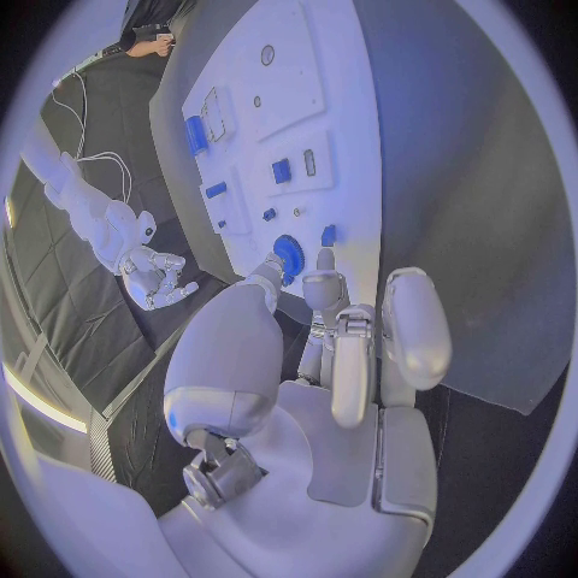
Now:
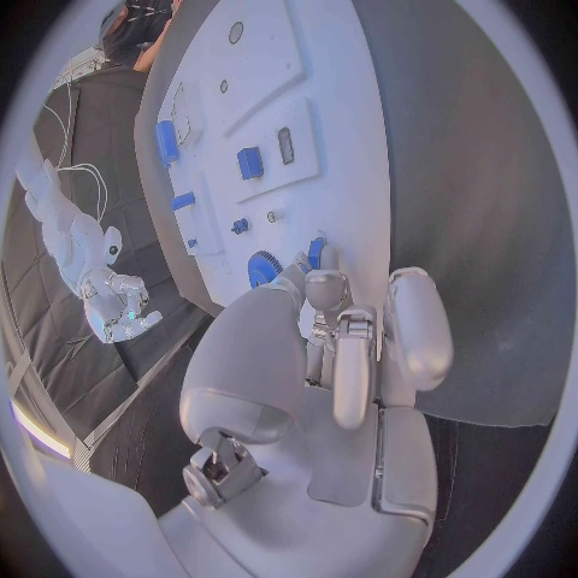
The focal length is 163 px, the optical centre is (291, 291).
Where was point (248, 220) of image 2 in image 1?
[276, 211]
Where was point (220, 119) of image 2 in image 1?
[254, 128]
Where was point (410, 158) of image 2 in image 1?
[398, 181]
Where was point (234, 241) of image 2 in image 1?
[262, 225]
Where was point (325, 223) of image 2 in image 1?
[336, 220]
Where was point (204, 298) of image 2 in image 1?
[225, 270]
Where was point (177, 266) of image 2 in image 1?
[199, 242]
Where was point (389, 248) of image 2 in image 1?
[381, 242]
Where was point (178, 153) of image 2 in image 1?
[209, 146]
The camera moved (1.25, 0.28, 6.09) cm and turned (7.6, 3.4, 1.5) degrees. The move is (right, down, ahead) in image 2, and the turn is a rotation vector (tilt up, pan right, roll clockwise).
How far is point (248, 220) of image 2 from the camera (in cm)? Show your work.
In image 1: (276, 211)
Lens distortion: too large to triangulate
Depth by eye ≈ 19.0 cm
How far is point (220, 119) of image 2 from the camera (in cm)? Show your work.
In image 1: (254, 128)
Lens distortion: too large to triangulate
Depth by eye ≈ 13.3 cm
